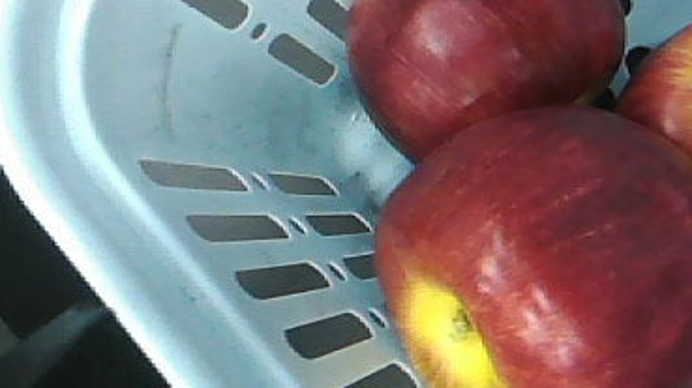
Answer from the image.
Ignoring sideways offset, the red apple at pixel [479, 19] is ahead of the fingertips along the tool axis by 145 mm.
